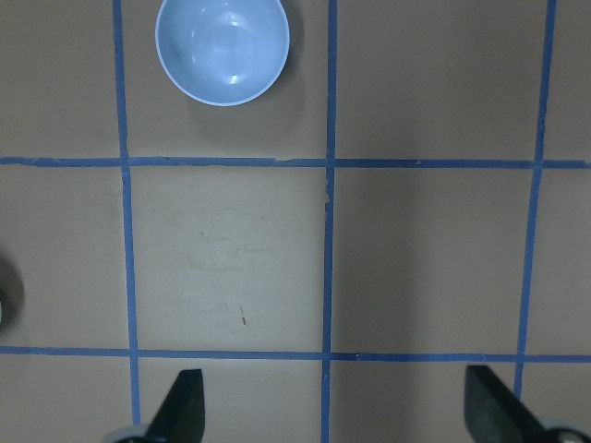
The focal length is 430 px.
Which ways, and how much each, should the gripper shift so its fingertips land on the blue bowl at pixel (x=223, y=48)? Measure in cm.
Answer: 9.9 centimeters to the left, then 21.5 centimeters up, then 34.3 centimeters forward
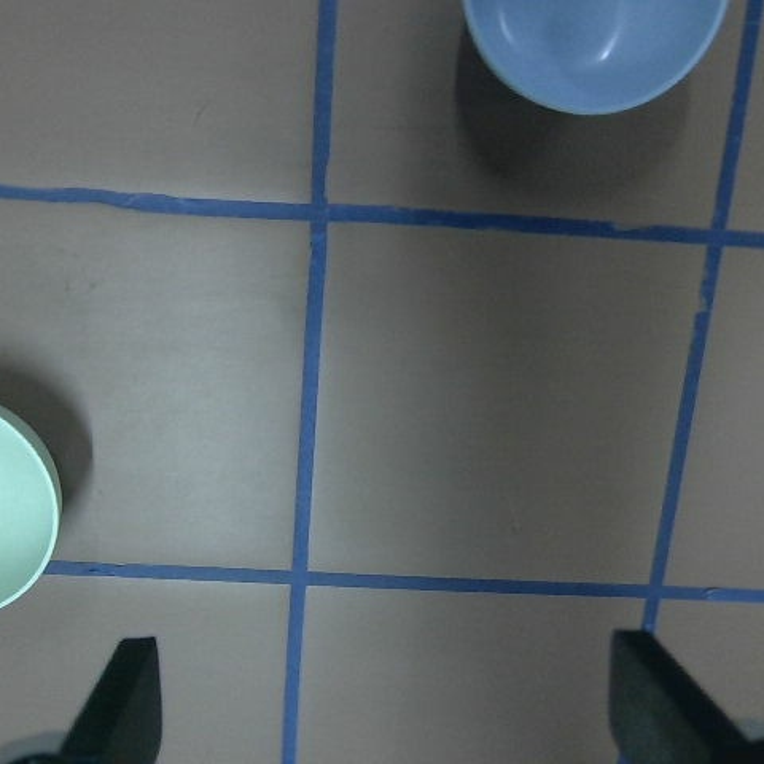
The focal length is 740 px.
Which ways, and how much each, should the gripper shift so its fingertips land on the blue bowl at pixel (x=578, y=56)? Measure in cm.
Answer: 12.8 centimeters to the right, then 21.1 centimeters up, then 27.9 centimeters forward
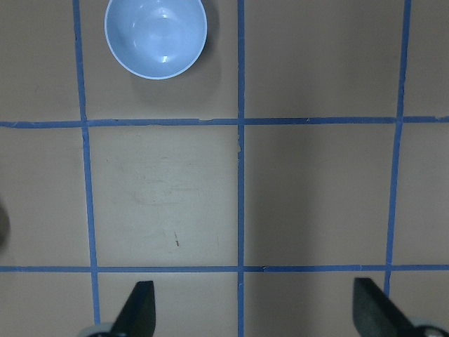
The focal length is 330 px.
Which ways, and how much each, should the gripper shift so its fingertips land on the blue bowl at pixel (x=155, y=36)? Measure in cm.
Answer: 11.9 centimeters to the left, then 21.4 centimeters up, then 33.9 centimeters forward
